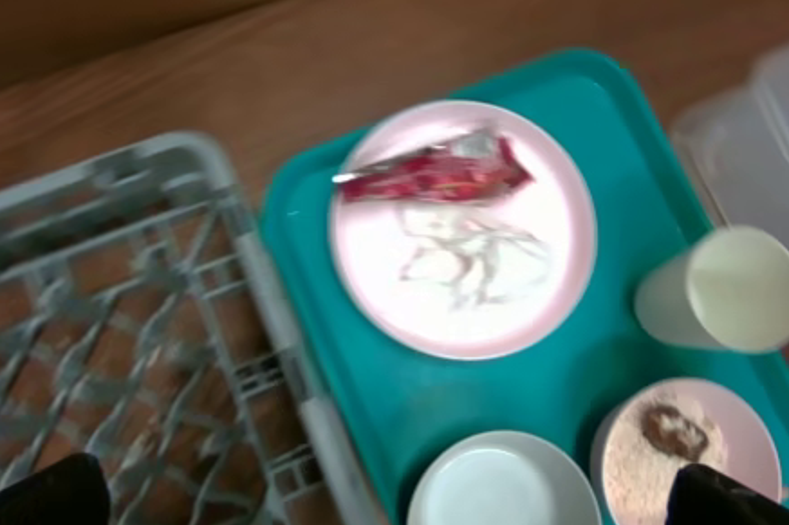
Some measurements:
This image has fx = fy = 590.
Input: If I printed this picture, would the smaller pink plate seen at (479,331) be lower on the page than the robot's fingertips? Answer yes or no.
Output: no
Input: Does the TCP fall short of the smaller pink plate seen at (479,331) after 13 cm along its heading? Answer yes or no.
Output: yes
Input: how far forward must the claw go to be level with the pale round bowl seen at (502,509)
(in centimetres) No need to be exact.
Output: about 22 cm
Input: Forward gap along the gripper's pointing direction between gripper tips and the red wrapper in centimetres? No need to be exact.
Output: about 33 cm
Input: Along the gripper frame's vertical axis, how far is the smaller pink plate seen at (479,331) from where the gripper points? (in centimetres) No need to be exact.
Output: down: 14 cm
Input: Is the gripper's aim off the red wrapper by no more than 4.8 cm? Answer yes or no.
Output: no
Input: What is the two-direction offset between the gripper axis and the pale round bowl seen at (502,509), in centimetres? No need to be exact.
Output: right: 8 cm / down: 24 cm
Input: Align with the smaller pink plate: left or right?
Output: right
